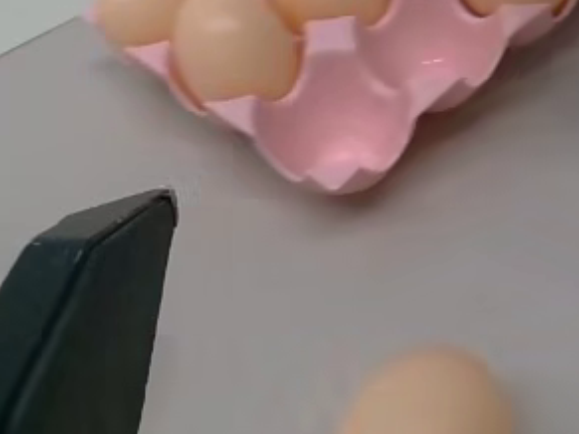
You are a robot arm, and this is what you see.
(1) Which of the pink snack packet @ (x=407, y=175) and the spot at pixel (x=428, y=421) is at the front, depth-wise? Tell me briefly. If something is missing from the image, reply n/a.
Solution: n/a
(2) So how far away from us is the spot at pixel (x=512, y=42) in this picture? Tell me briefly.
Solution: The depth is 11.4 inches.
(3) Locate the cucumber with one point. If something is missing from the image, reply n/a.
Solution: n/a
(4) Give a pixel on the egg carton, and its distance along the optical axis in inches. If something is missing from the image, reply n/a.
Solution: (x=381, y=108), 10.0 inches
